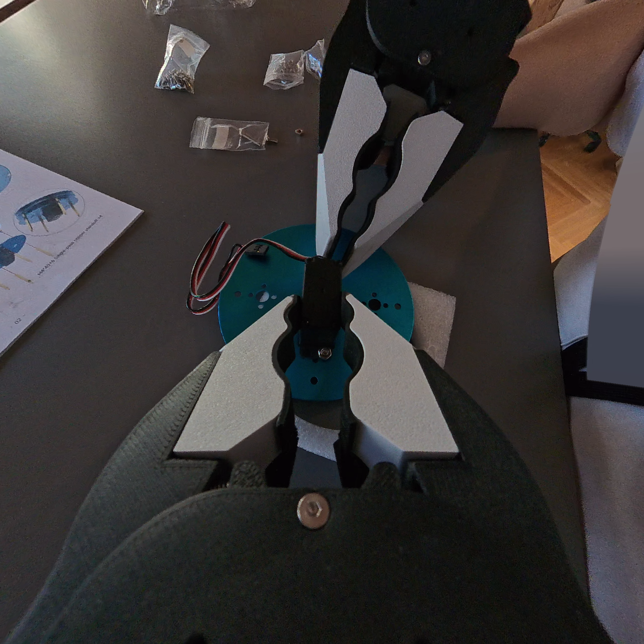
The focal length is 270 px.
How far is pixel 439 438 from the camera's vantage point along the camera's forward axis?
0.066 metres

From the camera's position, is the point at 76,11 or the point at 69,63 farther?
the point at 76,11

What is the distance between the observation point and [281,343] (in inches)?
3.96

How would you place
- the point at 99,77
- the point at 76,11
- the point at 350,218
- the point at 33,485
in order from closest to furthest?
the point at 33,485, the point at 350,218, the point at 99,77, the point at 76,11

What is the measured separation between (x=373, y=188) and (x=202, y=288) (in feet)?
0.523

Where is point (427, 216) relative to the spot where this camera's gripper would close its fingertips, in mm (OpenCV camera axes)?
(87, -71, 67)

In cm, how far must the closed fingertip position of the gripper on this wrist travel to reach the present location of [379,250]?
6.4

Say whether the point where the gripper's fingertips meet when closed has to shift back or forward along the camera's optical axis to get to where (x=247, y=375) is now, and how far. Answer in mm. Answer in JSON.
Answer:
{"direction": "back", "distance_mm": 68}

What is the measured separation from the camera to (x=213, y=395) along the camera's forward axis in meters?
0.078

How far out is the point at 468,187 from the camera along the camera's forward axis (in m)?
0.237

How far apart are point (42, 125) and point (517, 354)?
421mm

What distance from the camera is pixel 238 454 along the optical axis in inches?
2.54

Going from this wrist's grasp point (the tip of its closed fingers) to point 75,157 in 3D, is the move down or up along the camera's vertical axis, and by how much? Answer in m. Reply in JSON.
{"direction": "up", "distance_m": 0.121}

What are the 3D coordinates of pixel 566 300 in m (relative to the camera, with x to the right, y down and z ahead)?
(0.171, -0.015, 0.189)

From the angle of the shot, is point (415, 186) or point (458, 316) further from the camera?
point (458, 316)

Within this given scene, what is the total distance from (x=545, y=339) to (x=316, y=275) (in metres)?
0.164

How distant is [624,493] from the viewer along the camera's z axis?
0.440 feet

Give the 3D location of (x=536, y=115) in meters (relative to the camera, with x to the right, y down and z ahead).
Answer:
(0.206, -0.198, 0.259)

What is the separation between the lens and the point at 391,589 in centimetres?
4.1

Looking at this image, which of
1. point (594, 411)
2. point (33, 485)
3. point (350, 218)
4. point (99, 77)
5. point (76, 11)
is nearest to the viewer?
point (33, 485)

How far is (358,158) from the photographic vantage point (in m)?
0.146

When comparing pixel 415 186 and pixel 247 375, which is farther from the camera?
pixel 415 186

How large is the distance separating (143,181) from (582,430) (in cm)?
34.7

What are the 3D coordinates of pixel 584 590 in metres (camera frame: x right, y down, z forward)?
(0.127, 0.130, 0.130)

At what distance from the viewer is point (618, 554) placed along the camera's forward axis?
0.128 meters

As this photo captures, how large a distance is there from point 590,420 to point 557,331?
0.196 feet

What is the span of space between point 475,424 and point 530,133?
35.0 cm
